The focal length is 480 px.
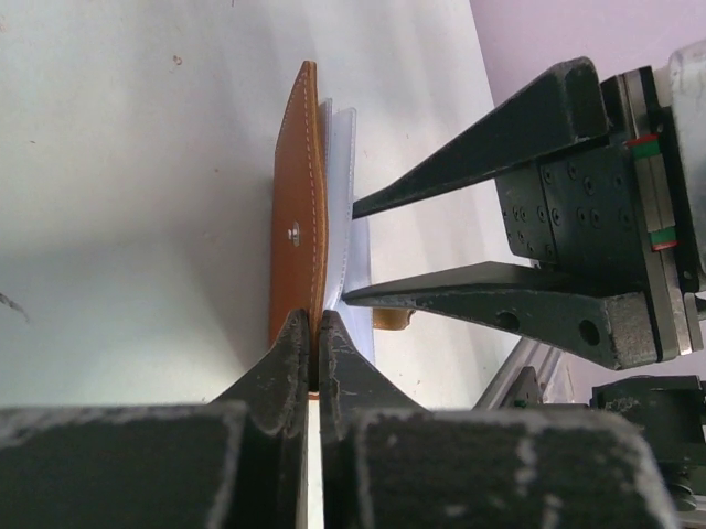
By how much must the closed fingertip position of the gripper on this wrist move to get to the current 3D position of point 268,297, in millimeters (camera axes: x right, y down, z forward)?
(-26, -4, 60)

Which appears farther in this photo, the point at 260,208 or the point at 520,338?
the point at 520,338

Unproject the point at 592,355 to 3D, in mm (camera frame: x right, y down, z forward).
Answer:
(69, 26, 141)

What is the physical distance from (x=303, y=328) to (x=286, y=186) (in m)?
0.055

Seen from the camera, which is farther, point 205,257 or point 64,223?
point 205,257

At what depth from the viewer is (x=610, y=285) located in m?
0.142

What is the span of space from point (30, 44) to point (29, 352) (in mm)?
94

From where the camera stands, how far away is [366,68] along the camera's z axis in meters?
0.334

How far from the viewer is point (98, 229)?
0.483ft

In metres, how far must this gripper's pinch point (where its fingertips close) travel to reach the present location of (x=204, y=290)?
0.056

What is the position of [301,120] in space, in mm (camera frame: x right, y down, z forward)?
(-16, -45, 146)

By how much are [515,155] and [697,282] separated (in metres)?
0.060

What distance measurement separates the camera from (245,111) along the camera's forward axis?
0.218 meters

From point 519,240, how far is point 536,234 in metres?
0.020

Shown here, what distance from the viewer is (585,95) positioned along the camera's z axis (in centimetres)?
12.6

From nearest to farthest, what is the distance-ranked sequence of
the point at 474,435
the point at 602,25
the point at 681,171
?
the point at 474,435
the point at 681,171
the point at 602,25

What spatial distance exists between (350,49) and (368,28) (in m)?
0.044

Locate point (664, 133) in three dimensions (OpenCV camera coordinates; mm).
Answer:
(82, -34, 130)

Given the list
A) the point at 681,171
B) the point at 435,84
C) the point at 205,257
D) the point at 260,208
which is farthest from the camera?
the point at 435,84

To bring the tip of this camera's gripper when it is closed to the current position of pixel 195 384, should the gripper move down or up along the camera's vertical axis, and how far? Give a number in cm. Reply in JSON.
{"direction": "down", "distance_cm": 2.5}

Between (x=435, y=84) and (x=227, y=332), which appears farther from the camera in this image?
(x=435, y=84)

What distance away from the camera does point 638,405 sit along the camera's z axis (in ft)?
1.228

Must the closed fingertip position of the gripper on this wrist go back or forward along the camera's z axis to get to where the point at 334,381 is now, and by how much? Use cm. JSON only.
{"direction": "back", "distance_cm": 5.9}

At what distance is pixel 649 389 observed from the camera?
0.376 metres

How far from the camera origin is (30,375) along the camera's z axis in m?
0.124

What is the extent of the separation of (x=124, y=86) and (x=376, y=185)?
179 millimetres

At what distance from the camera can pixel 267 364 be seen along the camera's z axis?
0.326ft
